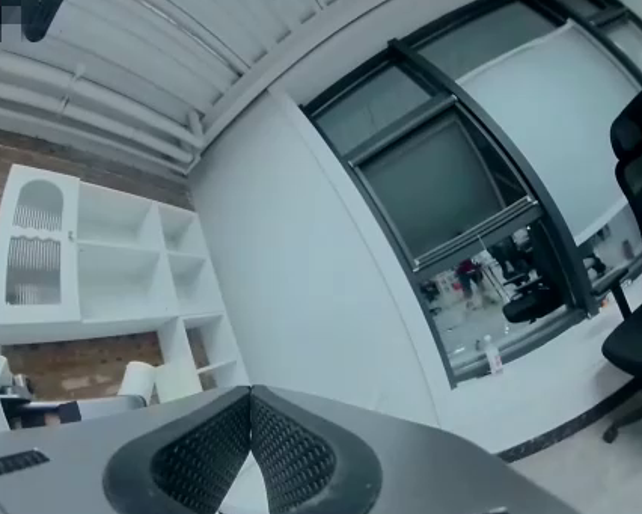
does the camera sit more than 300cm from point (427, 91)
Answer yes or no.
No.

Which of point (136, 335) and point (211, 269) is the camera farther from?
Point (211, 269).

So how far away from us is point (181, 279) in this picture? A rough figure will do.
112cm.

